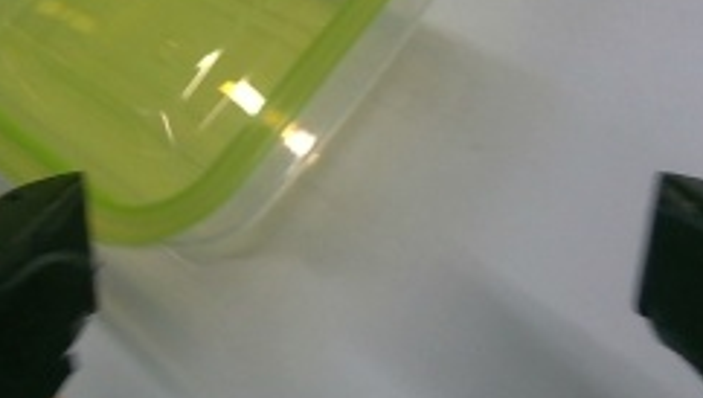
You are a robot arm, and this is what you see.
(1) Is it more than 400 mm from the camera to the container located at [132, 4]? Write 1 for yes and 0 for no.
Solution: 0
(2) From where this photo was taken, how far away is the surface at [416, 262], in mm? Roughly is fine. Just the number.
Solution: 150
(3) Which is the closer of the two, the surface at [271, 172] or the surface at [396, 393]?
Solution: surface at [396, 393]
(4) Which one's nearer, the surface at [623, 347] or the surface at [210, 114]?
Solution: surface at [623, 347]
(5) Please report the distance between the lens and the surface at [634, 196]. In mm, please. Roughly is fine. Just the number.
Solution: 148
